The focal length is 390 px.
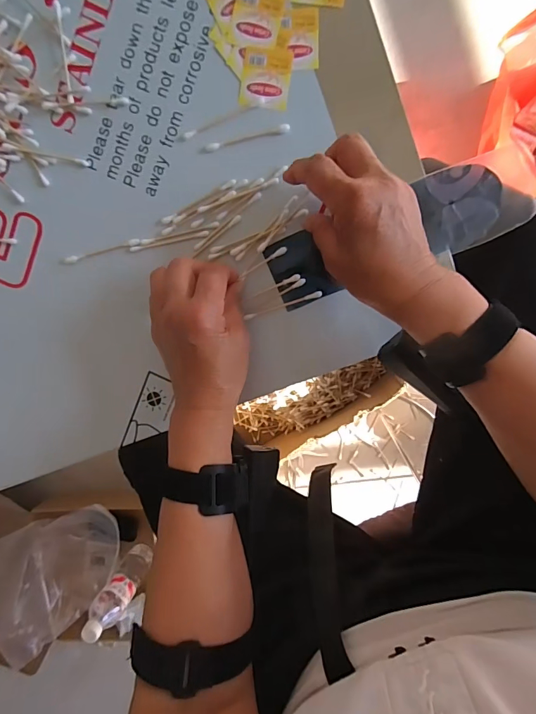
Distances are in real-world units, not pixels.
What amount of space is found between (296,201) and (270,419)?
1.793ft

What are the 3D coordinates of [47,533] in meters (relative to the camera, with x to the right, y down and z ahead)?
(-0.471, 0.379, 0.823)

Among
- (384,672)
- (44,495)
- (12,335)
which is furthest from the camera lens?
(44,495)

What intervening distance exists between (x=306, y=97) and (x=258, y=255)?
131mm

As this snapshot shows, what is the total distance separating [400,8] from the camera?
2.314 feet

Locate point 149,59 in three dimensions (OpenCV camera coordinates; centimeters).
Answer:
(-9.9, -24.8, 32.0)

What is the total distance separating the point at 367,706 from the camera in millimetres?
175

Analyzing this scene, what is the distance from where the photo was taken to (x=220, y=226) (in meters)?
0.336

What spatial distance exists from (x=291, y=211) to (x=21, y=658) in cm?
108.1

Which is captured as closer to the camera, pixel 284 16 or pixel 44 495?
pixel 284 16

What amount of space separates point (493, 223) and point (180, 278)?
0.254 meters

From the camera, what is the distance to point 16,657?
83.2 cm

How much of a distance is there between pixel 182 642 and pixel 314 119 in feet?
1.292

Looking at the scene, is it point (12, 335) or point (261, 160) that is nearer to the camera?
point (261, 160)

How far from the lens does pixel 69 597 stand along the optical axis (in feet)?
2.933

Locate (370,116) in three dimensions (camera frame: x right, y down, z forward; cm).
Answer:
(8.4, -19.7, 31.6)

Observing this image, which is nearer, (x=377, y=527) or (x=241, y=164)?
(x=241, y=164)

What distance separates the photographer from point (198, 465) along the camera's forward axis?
0.284 m

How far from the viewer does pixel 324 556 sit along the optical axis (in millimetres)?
336

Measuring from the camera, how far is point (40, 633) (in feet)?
2.810

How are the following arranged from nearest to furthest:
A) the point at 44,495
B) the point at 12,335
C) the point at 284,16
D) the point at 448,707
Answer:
the point at 448,707 < the point at 284,16 < the point at 12,335 < the point at 44,495

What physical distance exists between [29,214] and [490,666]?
0.446 metres

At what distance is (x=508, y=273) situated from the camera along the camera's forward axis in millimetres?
302
